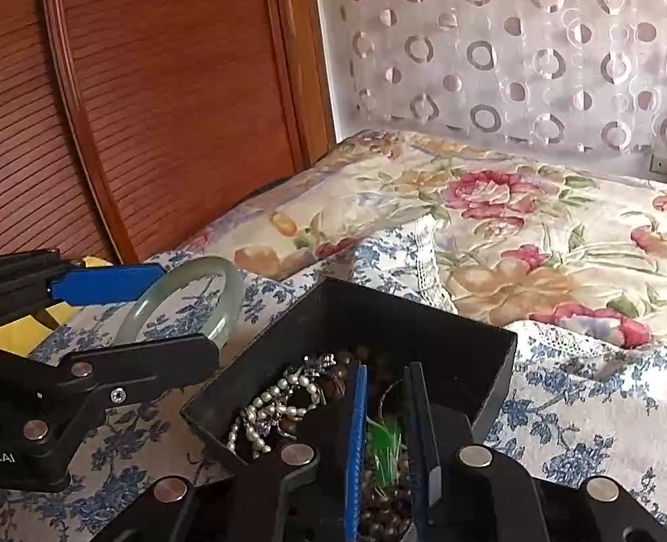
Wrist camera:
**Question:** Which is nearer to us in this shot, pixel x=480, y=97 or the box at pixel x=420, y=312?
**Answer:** the box at pixel x=420, y=312

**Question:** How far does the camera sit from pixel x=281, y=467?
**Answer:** 7.5 centimetres

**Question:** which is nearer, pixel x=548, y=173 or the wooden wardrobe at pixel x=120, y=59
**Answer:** the wooden wardrobe at pixel x=120, y=59

